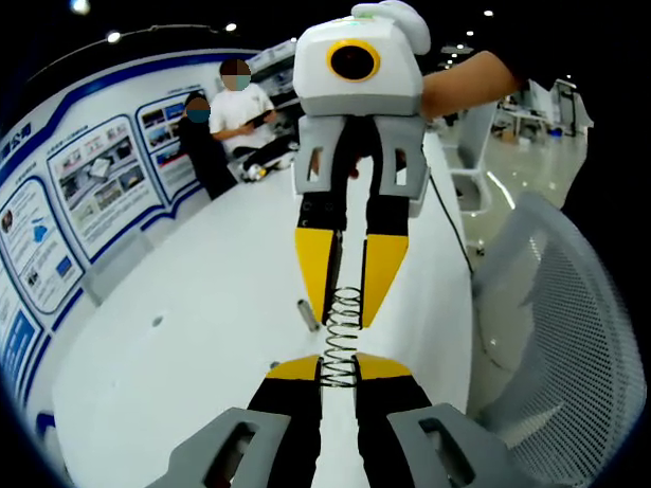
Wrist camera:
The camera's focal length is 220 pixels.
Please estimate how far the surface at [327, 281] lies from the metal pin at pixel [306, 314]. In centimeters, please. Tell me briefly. ~19.0 cm
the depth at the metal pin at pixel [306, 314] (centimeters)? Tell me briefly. Looks like 28.3 cm.
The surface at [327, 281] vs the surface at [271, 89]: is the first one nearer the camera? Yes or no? yes
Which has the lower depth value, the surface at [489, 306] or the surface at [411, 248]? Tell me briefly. That's the surface at [489, 306].
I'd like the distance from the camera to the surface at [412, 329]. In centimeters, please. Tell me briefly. It's about 26.1 cm away.
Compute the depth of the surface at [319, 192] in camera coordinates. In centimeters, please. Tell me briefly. Close to 12.1 cm.
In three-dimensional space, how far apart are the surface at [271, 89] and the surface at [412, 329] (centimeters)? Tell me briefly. Around 371.0 cm, point to point.
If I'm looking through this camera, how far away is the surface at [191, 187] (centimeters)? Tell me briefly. Approximately 207.2 cm.
